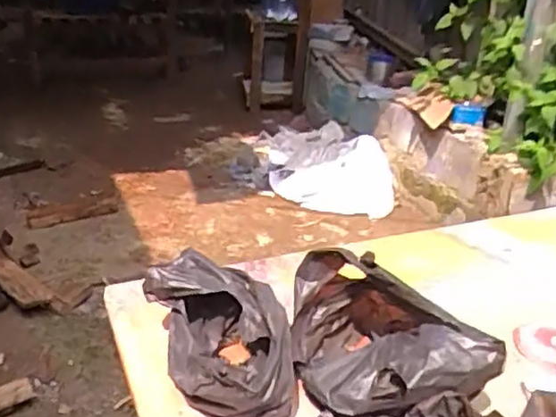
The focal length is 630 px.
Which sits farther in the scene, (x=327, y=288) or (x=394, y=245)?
(x=394, y=245)

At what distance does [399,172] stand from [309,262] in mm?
2205

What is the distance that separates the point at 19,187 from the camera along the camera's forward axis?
8.697 feet

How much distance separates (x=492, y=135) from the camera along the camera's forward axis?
97.48 inches

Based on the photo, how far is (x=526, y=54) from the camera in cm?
238.6

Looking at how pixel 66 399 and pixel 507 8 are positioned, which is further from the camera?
pixel 507 8

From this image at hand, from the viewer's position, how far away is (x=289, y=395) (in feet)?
1.911

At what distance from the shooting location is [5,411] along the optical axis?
152.0 centimetres

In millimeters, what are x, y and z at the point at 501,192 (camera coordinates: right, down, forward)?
(843, -61, 2409)

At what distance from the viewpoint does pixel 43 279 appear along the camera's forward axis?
200.1cm

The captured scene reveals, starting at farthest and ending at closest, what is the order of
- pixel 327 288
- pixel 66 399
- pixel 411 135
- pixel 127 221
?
pixel 411 135, pixel 127 221, pixel 66 399, pixel 327 288

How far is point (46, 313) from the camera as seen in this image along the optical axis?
1.885m

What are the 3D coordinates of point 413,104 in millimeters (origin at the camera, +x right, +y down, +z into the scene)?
(591, -453, 2781)

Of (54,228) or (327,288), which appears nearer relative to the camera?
(327,288)

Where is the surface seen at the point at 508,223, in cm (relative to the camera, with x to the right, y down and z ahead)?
(36.0, 2.4, 100.2)

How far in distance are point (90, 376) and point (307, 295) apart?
118.0 centimetres

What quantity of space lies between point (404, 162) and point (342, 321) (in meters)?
2.152

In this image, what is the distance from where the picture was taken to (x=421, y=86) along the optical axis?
2.720m

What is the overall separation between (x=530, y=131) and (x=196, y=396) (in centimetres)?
196.7

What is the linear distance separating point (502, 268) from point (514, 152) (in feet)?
5.023

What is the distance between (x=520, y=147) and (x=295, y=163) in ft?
3.309

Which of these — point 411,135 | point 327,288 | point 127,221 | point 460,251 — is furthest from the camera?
point 411,135

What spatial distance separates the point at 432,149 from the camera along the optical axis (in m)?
2.687
